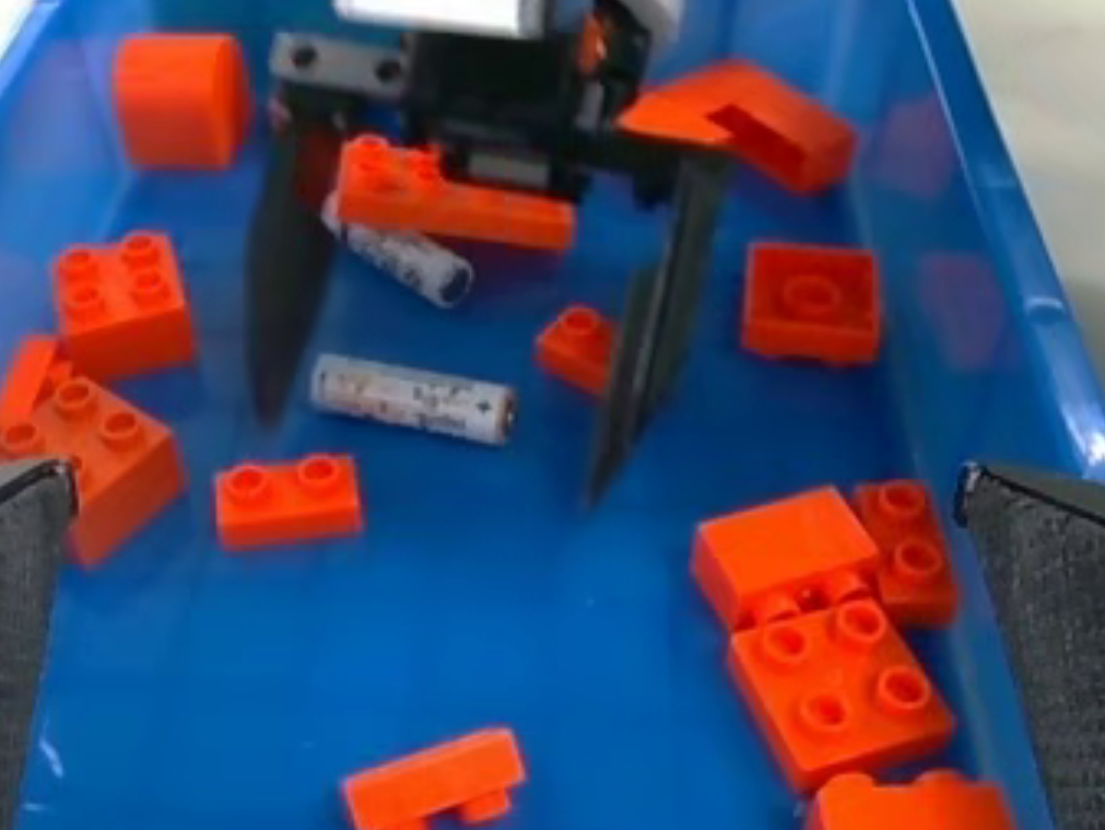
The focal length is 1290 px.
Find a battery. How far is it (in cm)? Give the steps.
Location: (418, 398)
Edge pixels: (310, 380), (513, 417)
Size in pixels = √((513 − 310)² + (417 − 380)²) = 206 px
Physical size ≈ 4.6 cm
Distance = focal length × physical size / size in pixels = 1290 × 4.6 / 206 = 28.8 cm
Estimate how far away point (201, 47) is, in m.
0.36
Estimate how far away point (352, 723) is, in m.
0.24
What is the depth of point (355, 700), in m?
0.24
